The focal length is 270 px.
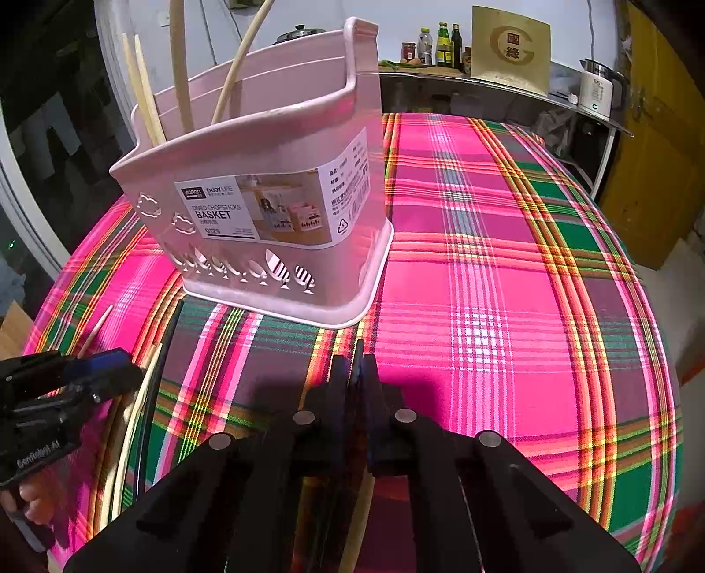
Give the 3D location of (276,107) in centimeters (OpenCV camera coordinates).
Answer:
(-3.4, -8.6, 9.9)

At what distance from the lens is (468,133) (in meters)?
0.305

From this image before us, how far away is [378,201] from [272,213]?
7.3cm

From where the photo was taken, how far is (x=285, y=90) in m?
0.091

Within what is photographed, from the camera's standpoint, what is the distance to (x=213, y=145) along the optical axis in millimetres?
73

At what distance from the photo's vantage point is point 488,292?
0.472 ft

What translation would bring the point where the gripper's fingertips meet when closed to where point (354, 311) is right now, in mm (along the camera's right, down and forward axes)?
(1, -28, 12)

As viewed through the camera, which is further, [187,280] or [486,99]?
[486,99]

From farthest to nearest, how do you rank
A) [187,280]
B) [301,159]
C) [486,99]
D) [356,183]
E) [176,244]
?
[486,99]
[187,280]
[176,244]
[356,183]
[301,159]

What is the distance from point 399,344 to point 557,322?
0.316 feet

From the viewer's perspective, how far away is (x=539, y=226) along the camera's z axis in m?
0.174

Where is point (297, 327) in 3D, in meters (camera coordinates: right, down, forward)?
(-0.029, 0.017, 0.146)

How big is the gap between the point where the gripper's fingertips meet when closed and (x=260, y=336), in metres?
0.056

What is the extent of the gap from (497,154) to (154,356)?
15.40 inches

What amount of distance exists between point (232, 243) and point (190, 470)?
0.320 feet

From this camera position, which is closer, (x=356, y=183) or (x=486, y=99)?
(x=356, y=183)

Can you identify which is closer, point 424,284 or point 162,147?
point 162,147

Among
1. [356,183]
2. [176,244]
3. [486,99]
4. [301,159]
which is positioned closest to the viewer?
[301,159]

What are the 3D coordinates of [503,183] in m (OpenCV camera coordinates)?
(0.148, -0.109, 0.216)

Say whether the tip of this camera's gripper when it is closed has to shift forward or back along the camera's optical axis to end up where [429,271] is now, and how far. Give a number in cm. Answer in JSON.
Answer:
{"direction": "forward", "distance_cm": 3.0}

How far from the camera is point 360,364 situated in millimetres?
113

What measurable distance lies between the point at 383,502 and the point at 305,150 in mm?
132

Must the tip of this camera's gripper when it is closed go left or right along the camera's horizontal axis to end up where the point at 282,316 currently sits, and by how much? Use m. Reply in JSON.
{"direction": "left", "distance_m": 0.040}

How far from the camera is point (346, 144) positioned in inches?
3.24

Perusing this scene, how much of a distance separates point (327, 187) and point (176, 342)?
0.464 feet

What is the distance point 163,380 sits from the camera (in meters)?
0.134

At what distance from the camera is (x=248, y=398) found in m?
0.124
